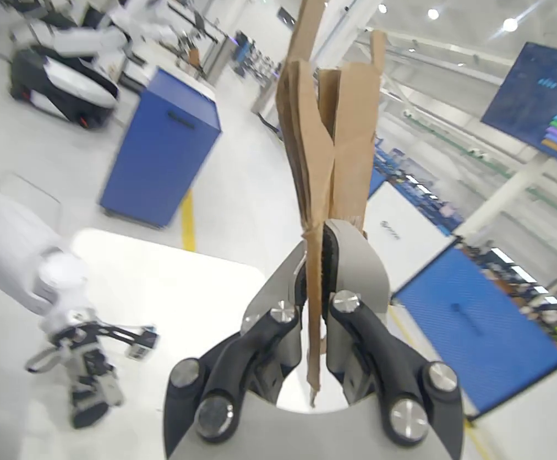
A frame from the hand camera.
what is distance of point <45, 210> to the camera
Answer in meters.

About 1.55m.

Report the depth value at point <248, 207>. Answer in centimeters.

About 318cm.

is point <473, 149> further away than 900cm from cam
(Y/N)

N.

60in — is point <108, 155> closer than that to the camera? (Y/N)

N.

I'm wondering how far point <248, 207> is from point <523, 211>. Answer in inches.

About 158in.

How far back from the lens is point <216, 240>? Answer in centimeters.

About 232cm.

